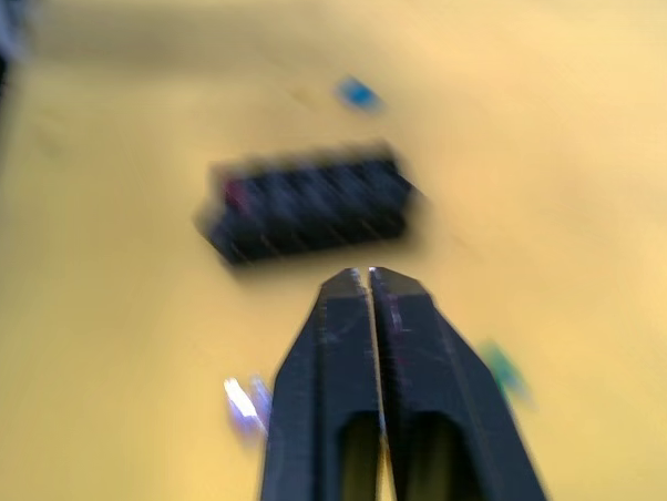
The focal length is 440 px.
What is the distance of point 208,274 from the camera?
8.17 inches

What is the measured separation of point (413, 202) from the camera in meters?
0.206

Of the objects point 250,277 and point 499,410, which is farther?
point 250,277

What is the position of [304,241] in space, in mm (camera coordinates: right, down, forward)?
(-14, -5, 201)

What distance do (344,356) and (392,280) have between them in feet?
0.086

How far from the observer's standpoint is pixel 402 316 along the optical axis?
74 millimetres

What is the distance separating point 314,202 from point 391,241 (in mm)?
45

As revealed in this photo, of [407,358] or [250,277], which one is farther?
[250,277]

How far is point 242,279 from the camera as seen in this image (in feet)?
0.677

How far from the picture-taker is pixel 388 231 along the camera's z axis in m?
0.205

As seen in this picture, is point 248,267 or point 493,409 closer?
point 493,409

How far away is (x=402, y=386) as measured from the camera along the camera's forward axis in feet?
0.207

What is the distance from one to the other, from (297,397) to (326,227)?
0.139 meters

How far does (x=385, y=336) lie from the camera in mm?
73

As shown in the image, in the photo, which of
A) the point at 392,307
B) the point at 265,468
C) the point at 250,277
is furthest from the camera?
the point at 250,277

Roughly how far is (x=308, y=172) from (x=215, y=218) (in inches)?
1.92

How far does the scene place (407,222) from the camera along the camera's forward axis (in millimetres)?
205

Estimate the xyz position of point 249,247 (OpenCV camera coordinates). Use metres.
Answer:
(-0.038, -0.001, 0.197)

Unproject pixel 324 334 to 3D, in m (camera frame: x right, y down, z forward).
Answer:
(-0.002, 0.013, 0.070)

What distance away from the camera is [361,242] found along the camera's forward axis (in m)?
0.214

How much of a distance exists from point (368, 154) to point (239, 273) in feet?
0.280

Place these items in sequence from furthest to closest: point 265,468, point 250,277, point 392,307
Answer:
point 250,277
point 392,307
point 265,468
